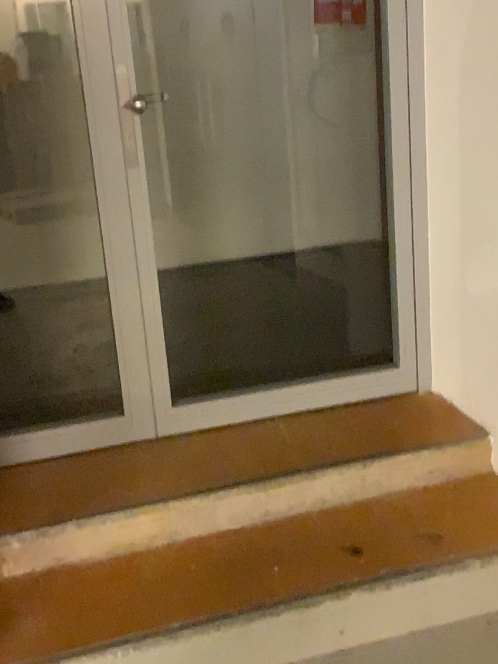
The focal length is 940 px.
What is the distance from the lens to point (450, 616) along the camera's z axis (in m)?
2.47

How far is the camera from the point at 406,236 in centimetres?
294

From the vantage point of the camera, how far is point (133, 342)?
9.41 feet

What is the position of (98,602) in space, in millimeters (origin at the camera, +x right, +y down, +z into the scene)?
(-378, 675, 2376)

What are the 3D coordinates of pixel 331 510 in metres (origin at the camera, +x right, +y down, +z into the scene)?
(0.23, 0.50, 2.69)

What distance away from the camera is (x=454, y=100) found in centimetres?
273

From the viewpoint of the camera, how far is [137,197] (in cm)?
276

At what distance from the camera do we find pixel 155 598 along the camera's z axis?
2.38m

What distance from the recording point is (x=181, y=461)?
2.73 m

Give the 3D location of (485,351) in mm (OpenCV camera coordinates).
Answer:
(703, 56, 2803)

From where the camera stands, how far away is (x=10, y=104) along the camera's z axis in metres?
4.65

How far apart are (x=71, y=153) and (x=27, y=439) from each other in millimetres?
2291

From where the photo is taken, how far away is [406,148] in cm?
285
